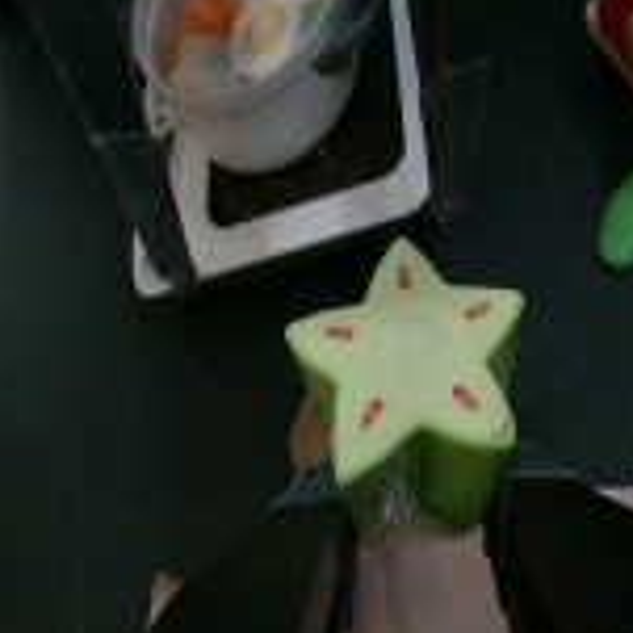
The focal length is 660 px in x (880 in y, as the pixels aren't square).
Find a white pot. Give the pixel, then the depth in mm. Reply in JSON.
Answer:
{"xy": [257, 14], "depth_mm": 337}

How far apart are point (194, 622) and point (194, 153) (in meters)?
0.315

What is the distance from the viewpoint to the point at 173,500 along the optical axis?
13.31 inches

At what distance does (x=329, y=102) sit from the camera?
1.099 feet

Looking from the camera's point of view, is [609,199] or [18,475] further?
[18,475]

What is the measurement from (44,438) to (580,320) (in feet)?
0.959

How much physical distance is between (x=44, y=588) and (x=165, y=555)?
0.069 meters

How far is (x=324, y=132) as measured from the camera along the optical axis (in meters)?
0.345

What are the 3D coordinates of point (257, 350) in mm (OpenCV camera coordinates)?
(-30, 14, 356)

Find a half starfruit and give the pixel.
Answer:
(408, 383)

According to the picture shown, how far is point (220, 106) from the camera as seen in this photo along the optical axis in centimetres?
31.4

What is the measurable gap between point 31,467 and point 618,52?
1.171 ft

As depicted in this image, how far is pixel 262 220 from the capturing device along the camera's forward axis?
34.2 centimetres

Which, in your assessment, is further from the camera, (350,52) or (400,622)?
(350,52)

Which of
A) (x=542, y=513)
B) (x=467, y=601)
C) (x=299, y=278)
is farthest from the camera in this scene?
(x=299, y=278)

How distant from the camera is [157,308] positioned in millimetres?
391

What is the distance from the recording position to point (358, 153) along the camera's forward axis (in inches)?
13.85

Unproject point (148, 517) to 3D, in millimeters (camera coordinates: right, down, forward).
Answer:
(-84, 77, 340)

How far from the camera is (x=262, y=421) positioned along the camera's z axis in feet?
1.108
